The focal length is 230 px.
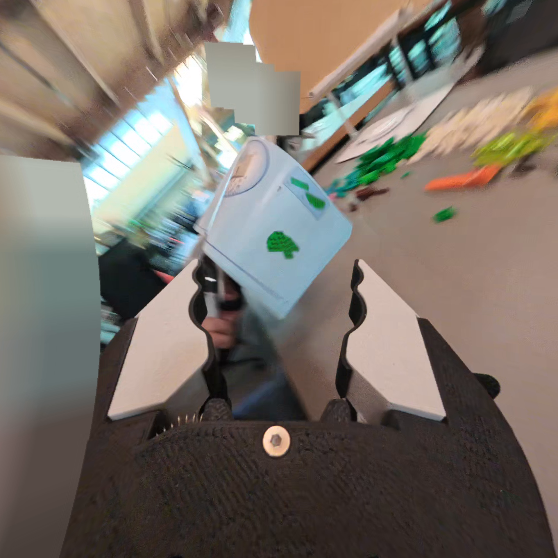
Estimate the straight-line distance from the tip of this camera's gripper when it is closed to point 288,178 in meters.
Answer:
0.105

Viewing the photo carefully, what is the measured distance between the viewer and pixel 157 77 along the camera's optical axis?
4969mm

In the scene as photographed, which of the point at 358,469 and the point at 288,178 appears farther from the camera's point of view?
the point at 288,178

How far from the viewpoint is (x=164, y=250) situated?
458.8cm

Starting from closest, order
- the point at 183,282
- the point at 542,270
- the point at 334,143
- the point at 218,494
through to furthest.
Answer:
the point at 218,494 → the point at 183,282 → the point at 542,270 → the point at 334,143

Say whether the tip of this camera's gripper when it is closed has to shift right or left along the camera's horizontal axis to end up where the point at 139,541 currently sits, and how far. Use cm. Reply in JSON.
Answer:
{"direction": "left", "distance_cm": 2.2}

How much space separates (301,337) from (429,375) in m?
0.211

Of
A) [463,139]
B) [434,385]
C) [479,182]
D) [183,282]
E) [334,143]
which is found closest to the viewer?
[434,385]

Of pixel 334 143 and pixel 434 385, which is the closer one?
pixel 434 385

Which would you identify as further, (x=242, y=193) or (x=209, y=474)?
(x=242, y=193)

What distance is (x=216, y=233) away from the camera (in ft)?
0.747

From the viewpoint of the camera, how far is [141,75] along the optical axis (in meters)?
4.864

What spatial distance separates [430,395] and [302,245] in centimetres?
18.8

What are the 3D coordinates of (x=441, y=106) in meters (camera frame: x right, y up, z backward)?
(0.313, 0.333, -0.451)

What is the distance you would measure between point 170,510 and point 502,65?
775 millimetres

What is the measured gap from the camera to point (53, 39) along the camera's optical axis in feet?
10.279

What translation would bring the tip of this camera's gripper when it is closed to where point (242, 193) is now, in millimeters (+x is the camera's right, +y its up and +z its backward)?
(-35, 67, -69)

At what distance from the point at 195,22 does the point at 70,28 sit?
2.795 meters

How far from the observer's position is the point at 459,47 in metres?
2.073

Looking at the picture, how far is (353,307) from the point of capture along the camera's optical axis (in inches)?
4.17

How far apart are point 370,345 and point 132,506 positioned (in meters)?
0.069

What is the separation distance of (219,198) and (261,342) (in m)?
0.199

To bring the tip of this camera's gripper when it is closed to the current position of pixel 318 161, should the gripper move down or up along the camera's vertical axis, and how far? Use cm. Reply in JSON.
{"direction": "up", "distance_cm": 35.8}

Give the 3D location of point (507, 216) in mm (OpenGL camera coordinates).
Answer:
(201, 55, -205)

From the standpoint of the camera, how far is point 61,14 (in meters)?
2.982

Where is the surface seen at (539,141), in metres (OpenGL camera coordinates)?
(0.255, 0.134, -0.229)

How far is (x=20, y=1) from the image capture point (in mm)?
2429
